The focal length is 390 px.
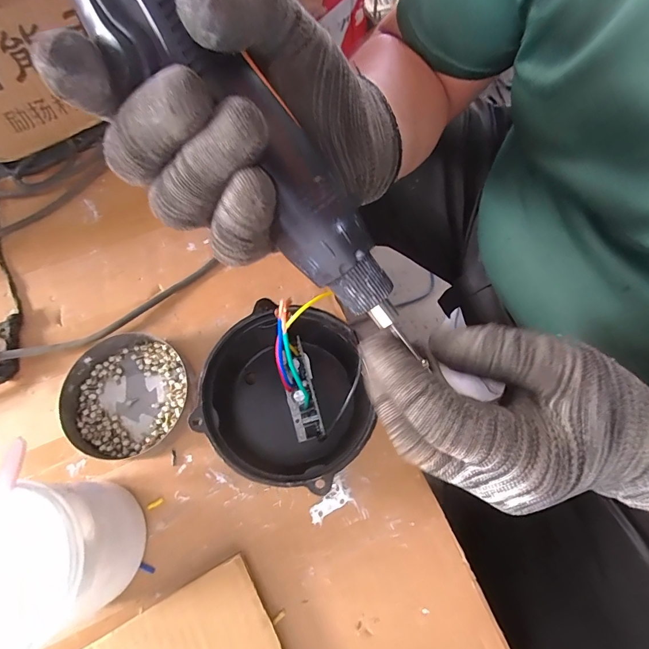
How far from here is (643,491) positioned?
199 millimetres

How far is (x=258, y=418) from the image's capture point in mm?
332

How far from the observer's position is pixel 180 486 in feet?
1.085

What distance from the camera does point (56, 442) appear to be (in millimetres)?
345

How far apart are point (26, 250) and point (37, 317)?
8.1 centimetres

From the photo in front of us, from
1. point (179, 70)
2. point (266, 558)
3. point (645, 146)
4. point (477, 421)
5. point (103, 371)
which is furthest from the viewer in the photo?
point (103, 371)

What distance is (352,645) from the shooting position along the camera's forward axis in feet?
0.957

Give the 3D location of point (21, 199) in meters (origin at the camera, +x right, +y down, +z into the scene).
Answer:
(-0.330, -0.136, 0.424)

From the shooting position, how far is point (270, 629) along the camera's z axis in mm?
291

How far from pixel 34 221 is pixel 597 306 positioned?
21.31 inches

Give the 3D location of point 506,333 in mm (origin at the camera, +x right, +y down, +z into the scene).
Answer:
(86, 4, 185)

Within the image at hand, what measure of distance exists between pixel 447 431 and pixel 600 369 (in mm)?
81

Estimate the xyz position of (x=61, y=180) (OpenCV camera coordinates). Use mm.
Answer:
(-292, -160, 433)

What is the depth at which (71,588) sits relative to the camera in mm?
226

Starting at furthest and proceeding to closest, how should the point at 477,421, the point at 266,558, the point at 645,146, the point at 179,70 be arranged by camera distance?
the point at 266,558, the point at 645,146, the point at 477,421, the point at 179,70

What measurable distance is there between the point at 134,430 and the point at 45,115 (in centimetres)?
35.2

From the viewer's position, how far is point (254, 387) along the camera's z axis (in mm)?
338

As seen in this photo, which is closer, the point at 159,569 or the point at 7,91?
the point at 159,569

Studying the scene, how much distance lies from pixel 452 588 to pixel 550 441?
0.205m

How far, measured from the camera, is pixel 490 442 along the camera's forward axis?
0.160 metres

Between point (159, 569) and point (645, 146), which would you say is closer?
point (645, 146)

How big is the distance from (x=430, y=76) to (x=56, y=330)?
41.5 cm

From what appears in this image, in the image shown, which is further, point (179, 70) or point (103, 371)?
point (103, 371)
